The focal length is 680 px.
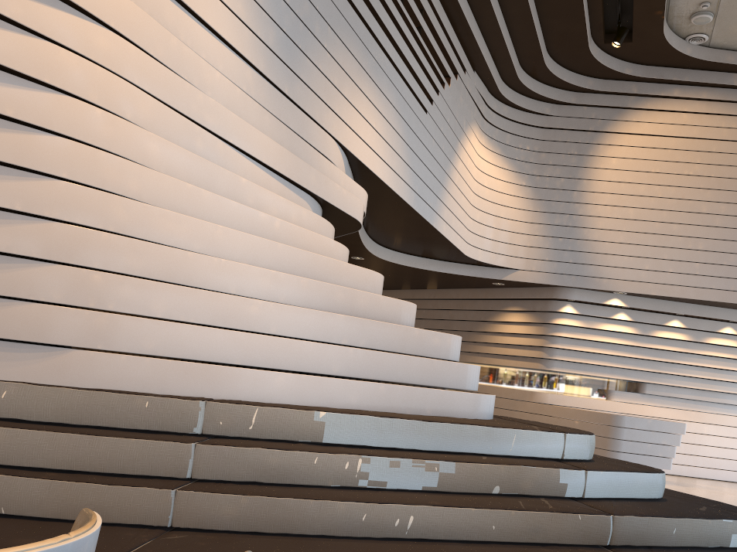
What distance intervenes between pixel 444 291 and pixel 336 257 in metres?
7.79

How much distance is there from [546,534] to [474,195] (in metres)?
7.04

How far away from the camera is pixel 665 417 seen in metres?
11.0

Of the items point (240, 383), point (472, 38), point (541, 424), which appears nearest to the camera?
point (240, 383)

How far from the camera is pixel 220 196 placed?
147 inches

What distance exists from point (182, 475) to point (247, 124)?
2.18m

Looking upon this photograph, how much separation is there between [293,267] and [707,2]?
7524 millimetres

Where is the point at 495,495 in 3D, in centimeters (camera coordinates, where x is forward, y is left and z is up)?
(354, -68, -117)

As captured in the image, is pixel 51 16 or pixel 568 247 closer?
pixel 51 16

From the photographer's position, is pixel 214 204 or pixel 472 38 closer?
pixel 214 204

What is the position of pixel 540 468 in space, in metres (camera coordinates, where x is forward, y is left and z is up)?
(3.67, -0.95, -1.05)

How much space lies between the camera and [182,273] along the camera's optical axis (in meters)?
3.36

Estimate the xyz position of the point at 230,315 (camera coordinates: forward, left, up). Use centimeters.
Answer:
(346, 70, -20)

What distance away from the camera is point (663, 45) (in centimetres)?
968

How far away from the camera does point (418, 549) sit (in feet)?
9.62

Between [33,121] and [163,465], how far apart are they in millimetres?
1544

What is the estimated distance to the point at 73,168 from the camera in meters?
3.03

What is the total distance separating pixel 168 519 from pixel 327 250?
7.40ft

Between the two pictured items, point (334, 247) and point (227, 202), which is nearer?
point (227, 202)

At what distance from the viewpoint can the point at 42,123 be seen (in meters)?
2.93

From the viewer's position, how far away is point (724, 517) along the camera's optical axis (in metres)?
3.79

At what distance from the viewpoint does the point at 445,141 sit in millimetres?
8341

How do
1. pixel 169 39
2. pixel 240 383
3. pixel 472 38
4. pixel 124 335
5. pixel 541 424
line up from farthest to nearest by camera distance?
pixel 472 38 > pixel 541 424 > pixel 169 39 > pixel 240 383 > pixel 124 335
